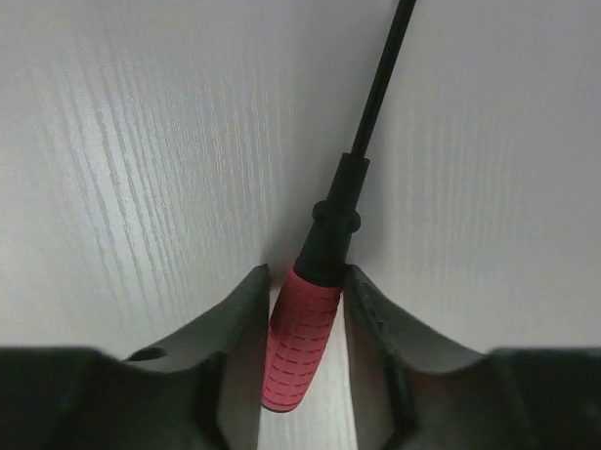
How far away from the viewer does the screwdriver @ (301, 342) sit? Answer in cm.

Approx. 14.0 centimetres.

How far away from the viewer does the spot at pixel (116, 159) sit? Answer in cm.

Approx. 13.2 centimetres.

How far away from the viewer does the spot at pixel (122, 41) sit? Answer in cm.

Approx. 11.8 centimetres.

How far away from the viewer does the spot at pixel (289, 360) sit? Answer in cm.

Approx. 14.2 centimetres.

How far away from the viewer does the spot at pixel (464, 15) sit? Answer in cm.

Approx. 11.9 centimetres.

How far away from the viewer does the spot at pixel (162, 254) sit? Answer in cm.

Approx. 14.7 centimetres.

